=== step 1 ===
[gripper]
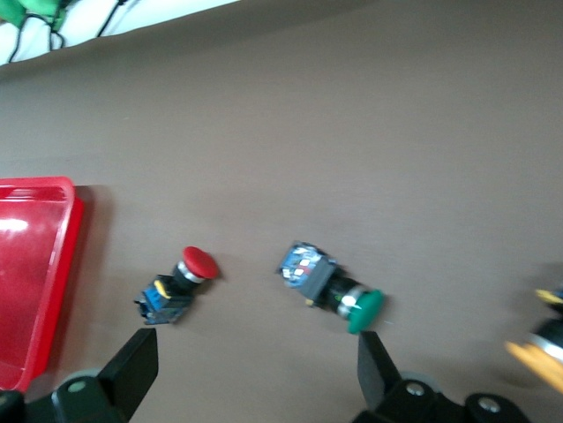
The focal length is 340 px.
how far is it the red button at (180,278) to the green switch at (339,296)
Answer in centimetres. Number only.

15

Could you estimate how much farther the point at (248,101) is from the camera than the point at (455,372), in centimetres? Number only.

14

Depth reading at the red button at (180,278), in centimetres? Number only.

32

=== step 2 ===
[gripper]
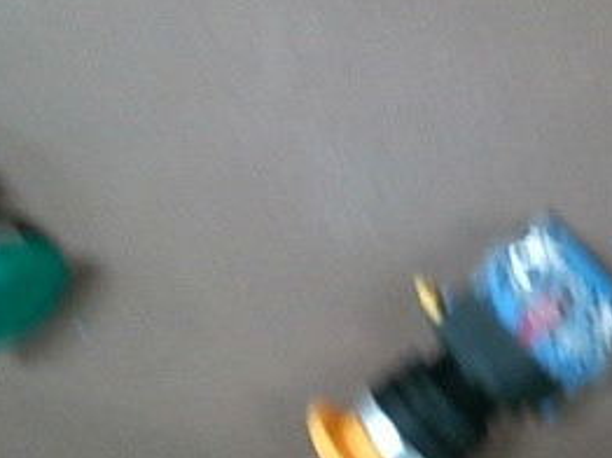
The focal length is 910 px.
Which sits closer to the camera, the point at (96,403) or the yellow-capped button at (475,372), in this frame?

yellow-capped button at (475,372)

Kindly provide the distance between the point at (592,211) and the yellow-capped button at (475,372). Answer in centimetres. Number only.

5

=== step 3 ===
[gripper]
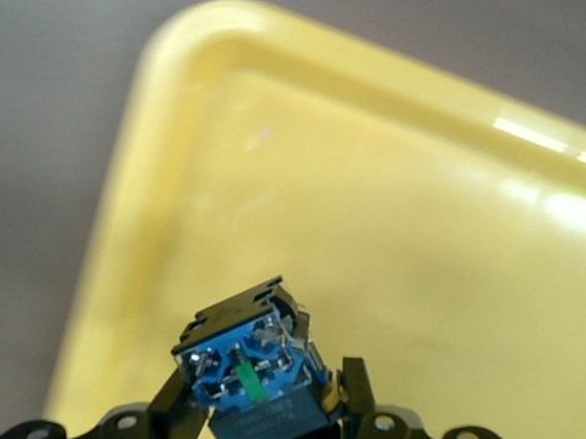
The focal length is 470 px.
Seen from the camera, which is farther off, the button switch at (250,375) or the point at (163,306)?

point at (163,306)

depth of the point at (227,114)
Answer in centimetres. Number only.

22

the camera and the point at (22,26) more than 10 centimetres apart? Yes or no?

Yes.

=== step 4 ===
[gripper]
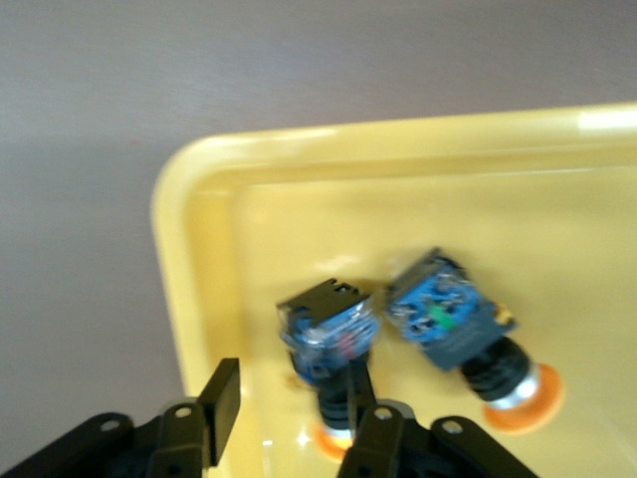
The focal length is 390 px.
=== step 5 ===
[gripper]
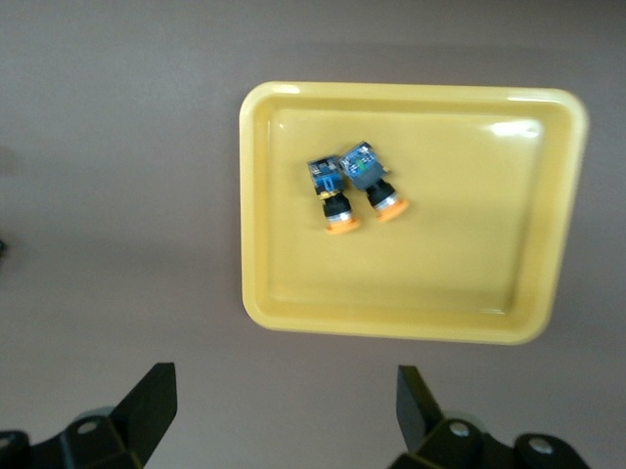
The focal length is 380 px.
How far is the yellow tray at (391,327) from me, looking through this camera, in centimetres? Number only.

43

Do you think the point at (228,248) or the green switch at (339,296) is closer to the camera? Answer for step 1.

green switch at (339,296)

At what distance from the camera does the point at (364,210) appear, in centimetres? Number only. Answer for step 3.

23

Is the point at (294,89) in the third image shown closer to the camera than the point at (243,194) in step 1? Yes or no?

Yes.

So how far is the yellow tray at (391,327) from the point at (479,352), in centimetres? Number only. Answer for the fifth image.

12

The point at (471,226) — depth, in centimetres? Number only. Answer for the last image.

41

